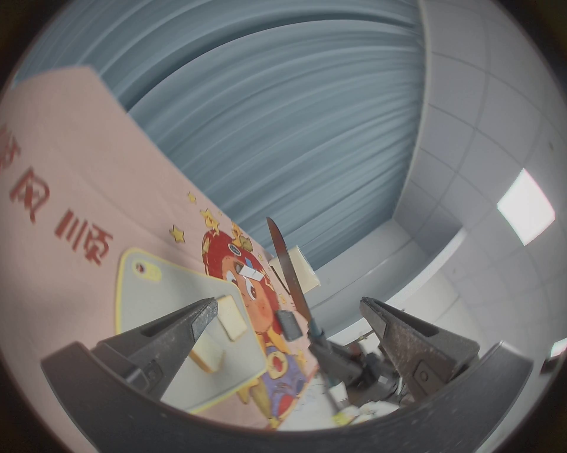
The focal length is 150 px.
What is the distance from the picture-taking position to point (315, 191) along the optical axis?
1.400 metres

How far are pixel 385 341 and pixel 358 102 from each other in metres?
1.379

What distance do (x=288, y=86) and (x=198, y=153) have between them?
2.163 feet

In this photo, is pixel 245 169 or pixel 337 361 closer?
pixel 337 361

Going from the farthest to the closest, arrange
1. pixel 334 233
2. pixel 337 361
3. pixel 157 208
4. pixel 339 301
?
pixel 339 301, pixel 334 233, pixel 157 208, pixel 337 361

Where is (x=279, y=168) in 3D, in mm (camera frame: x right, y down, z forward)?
(-28, -416, 1075)

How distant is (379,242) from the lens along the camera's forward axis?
107.21 inches

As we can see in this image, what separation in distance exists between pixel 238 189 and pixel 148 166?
82.2cm

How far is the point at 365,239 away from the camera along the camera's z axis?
2854 mm

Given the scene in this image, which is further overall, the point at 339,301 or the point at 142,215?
the point at 339,301

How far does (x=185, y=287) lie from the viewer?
0.200m

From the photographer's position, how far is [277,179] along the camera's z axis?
44.84 inches

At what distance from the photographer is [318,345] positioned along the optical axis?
0.506ft

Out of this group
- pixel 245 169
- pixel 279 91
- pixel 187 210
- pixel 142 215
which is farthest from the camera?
pixel 245 169

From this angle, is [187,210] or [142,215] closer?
[142,215]

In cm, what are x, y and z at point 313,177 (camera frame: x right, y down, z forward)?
(26.1, -41.1, 126.6)

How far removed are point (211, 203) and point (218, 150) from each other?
0.518 metres

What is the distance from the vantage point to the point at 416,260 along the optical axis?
2.287 meters

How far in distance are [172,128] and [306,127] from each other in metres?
0.809

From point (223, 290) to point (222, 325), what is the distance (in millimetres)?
79

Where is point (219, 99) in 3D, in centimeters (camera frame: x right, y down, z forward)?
(-32.2, -64.2, 60.7)

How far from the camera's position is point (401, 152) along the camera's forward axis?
1.499 m

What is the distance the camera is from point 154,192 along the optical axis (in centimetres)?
23.7
